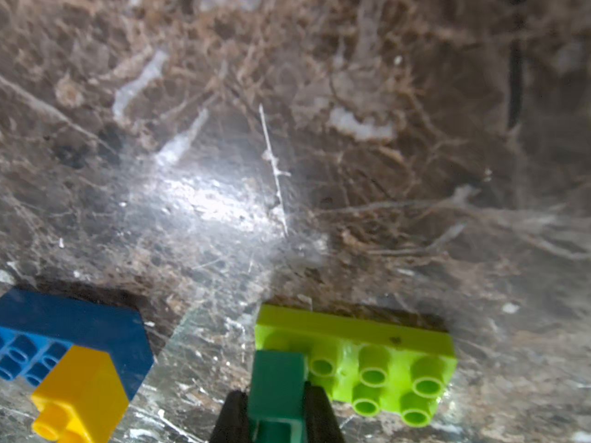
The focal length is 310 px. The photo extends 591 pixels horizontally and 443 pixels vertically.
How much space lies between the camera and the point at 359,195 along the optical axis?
0.085 metres

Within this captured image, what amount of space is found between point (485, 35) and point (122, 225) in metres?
0.111

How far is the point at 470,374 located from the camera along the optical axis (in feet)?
0.366

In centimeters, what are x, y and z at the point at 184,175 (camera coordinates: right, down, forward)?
(-3.3, -1.3, 9.0)

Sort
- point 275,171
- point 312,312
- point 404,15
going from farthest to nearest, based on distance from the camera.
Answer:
point 312,312 → point 275,171 → point 404,15

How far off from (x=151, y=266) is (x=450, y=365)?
104 millimetres

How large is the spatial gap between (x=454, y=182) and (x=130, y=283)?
0.115m

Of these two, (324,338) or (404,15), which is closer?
(404,15)

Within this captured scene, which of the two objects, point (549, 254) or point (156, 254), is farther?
point (156, 254)

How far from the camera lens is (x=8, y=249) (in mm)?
119

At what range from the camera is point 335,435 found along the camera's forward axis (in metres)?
0.073

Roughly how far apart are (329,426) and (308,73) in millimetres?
79

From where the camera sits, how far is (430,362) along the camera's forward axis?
96 mm

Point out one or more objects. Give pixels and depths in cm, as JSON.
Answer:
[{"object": "lime-green brick", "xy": [375, 355], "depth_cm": 9.7}, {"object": "small dark-green brick", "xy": [276, 384], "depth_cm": 8.8}]

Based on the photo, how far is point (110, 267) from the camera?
11.4cm

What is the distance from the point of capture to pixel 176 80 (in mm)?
78

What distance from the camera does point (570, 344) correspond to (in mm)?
99

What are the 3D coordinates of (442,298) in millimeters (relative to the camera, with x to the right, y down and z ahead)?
(45, 22, 98)
